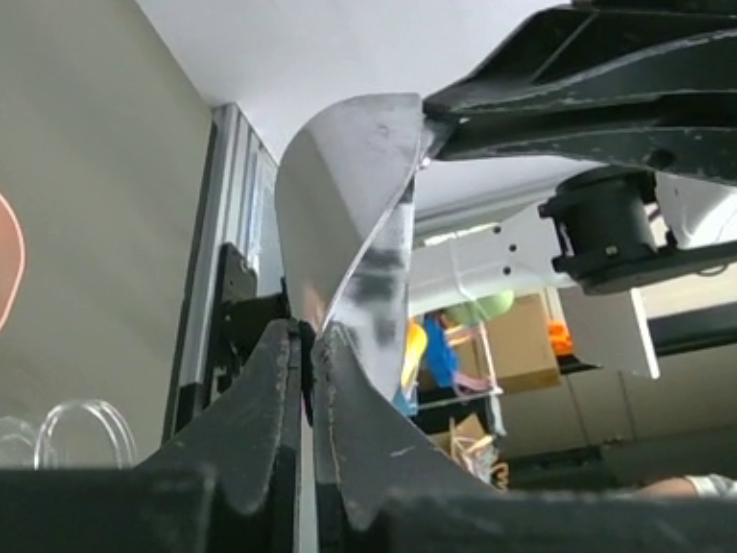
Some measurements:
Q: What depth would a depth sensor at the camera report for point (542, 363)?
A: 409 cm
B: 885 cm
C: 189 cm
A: A: 409 cm
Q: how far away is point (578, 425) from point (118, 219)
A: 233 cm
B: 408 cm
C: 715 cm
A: B: 408 cm
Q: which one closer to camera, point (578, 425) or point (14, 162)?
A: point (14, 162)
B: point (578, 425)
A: A: point (14, 162)
